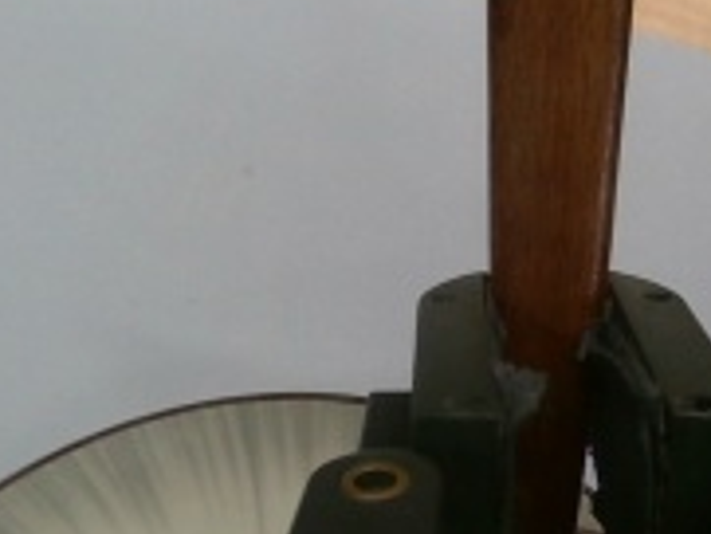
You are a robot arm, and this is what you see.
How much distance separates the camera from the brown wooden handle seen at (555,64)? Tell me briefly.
In camera coordinates, the brown wooden handle seen at (555,64) has a depth of 8.2 centimeters.
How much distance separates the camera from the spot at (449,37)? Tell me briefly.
In camera coordinates, the spot at (449,37) has a depth of 24.9 centimeters.
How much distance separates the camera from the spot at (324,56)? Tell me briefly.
In camera coordinates, the spot at (324,56) has a depth of 24.6 centimeters.
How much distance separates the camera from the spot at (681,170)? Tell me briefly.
In camera coordinates, the spot at (681,170) has a depth of 22.6 centimeters.
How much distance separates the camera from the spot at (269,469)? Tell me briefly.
In camera coordinates, the spot at (269,469) has a depth of 17.1 centimeters.
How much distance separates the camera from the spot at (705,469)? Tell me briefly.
In camera coordinates, the spot at (705,469) has a depth of 7.3 centimeters.
